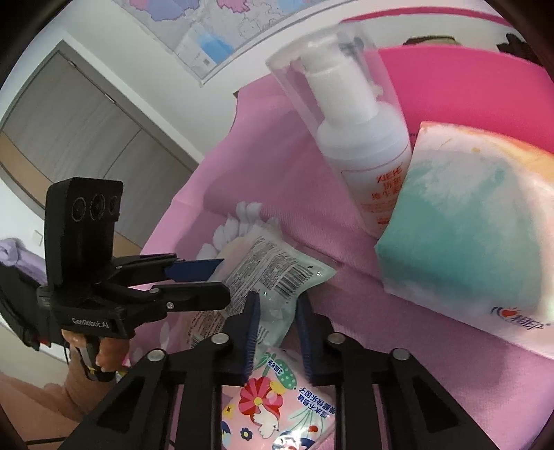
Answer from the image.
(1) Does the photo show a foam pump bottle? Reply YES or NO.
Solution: YES
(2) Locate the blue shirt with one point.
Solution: No blue shirt in view, so I can't say.
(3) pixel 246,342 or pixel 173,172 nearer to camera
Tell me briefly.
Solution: pixel 246,342
